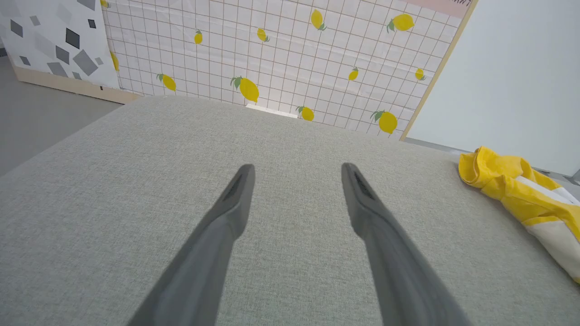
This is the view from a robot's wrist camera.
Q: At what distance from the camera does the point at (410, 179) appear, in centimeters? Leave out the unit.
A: 31.7
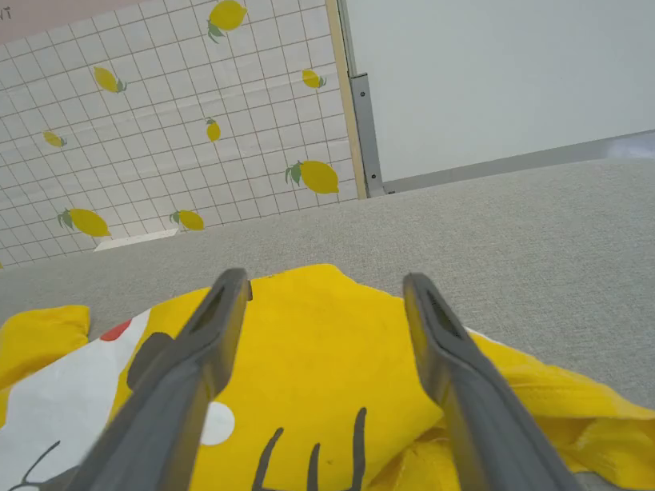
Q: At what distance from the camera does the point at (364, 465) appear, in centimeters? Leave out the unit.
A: 13.3
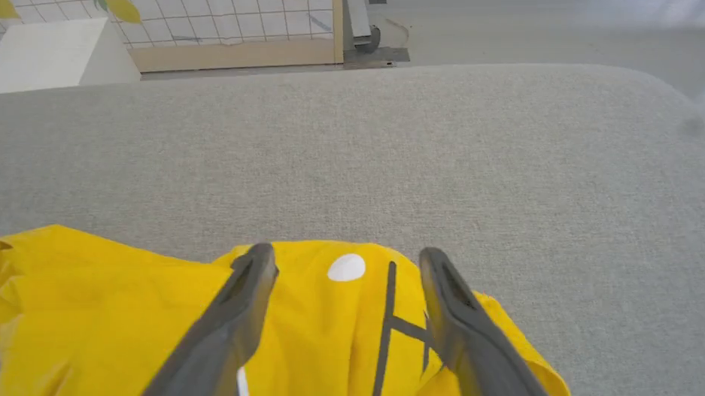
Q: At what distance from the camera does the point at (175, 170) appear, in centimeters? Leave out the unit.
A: 25.9
